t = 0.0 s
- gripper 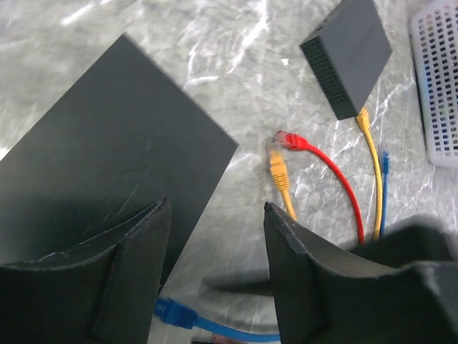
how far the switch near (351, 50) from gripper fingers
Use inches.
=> 10.6
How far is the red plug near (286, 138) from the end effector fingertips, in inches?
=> 5.4
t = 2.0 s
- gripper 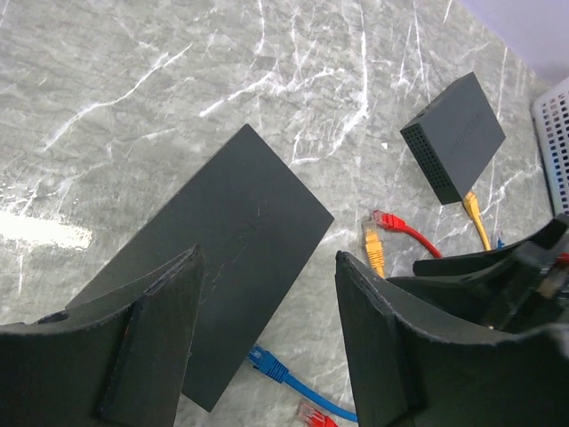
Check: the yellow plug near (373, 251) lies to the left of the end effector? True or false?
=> False
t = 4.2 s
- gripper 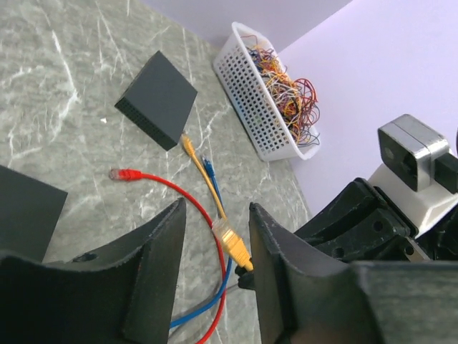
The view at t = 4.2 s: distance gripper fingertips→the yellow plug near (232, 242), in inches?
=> 2.2
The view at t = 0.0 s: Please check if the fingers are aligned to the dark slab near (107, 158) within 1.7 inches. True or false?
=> False
